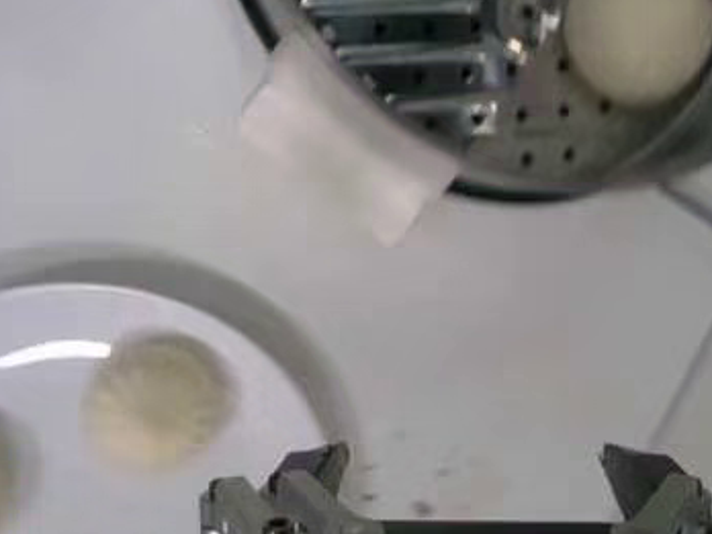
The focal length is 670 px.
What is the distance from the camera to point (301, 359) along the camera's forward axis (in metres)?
0.466

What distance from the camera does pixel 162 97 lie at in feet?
1.472

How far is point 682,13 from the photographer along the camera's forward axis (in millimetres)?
298

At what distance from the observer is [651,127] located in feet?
1.141

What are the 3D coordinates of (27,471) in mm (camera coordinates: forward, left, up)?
(435, 200, -127)

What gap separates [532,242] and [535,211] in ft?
0.076

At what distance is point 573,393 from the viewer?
50.1 centimetres

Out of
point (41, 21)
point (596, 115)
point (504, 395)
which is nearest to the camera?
point (596, 115)

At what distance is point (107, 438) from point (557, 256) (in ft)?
1.099

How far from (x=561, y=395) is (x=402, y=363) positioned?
0.131 metres

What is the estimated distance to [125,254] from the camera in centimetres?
44.6

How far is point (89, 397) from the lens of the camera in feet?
1.433

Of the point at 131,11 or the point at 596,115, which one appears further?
the point at 131,11

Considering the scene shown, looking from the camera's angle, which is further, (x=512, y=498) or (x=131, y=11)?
(x=512, y=498)

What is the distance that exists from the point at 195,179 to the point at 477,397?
0.249 m

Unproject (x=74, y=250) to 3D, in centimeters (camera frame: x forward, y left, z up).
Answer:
(44.1, 17.2, 0.9)

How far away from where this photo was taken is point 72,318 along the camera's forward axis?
16.65 inches

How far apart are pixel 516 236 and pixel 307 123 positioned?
227mm

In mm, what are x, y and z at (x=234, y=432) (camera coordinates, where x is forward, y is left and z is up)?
(448, 78, -109)

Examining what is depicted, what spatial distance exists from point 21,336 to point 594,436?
403 millimetres

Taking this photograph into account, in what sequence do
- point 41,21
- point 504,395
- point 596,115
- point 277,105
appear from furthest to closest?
1. point 504,395
2. point 41,21
3. point 596,115
4. point 277,105

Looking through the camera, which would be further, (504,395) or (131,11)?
(504,395)

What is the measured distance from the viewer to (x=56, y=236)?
44.0 cm
